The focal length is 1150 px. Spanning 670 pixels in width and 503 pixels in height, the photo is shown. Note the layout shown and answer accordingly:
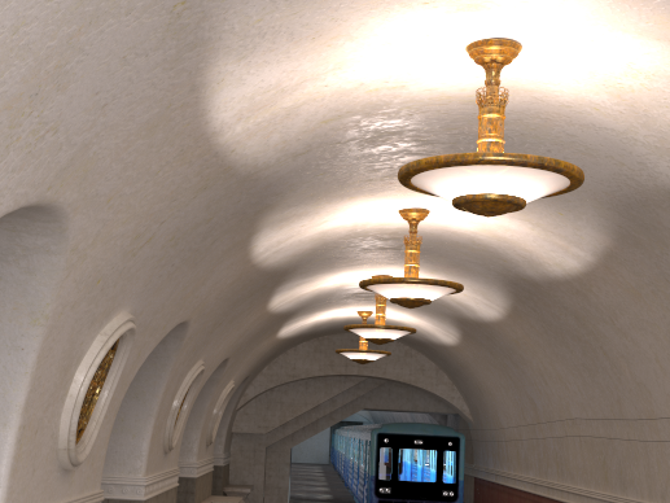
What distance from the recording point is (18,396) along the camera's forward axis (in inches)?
263

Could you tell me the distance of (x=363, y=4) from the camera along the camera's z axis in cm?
557

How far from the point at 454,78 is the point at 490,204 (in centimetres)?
116

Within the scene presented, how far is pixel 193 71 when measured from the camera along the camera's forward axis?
17.8 feet

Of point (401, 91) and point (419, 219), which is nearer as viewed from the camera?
point (401, 91)

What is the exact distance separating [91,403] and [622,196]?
170 inches

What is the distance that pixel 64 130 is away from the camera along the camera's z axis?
486 cm

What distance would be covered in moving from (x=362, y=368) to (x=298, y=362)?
1.41m

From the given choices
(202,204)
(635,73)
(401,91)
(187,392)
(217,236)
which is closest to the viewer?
(635,73)

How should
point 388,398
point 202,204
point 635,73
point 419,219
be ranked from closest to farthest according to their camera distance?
point 635,73
point 202,204
point 419,219
point 388,398

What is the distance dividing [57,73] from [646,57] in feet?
11.0

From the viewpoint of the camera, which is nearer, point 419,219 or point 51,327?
point 51,327

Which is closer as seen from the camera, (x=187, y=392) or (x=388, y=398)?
(x=187, y=392)

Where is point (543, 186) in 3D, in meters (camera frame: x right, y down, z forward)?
(1.10, -0.34, 6.17)

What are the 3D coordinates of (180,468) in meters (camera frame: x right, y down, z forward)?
(-2.51, 3.53, 18.48)

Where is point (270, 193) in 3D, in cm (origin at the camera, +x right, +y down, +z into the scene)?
(-50, -44, 891)

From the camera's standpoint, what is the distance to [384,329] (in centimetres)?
1551

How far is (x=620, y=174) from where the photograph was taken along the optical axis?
8340 mm

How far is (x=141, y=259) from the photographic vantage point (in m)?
7.82

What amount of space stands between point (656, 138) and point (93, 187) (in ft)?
12.0

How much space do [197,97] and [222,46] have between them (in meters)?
0.52

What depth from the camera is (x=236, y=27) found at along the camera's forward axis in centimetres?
521

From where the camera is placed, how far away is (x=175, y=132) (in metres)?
6.08
